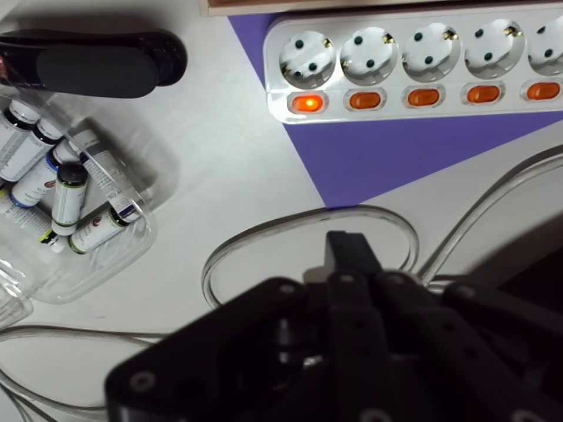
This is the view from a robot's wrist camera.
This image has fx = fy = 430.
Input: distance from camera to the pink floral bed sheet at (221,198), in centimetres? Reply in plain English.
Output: I can't tell, because I don't see any pink floral bed sheet.
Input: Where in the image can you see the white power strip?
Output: (450,64)
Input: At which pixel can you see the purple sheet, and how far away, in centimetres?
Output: (356,153), 37.7 cm
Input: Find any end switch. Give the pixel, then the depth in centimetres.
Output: (307,104), 31.6 cm
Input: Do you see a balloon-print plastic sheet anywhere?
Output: Nope.
